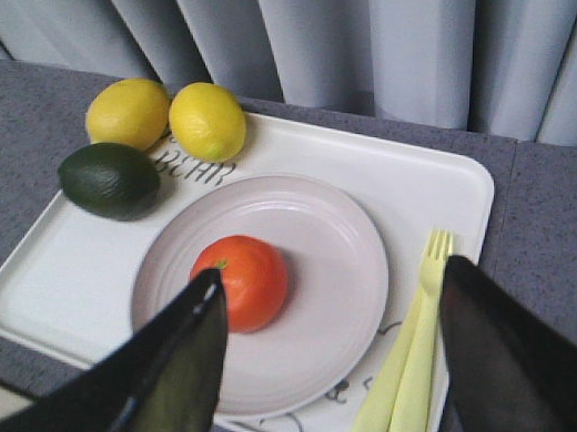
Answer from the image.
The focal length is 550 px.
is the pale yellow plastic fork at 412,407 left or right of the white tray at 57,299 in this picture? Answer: right
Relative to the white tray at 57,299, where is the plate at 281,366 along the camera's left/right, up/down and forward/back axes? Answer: right by 188 mm / down by 32 mm / back by 59 mm
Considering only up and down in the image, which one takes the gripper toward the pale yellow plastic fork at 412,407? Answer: down
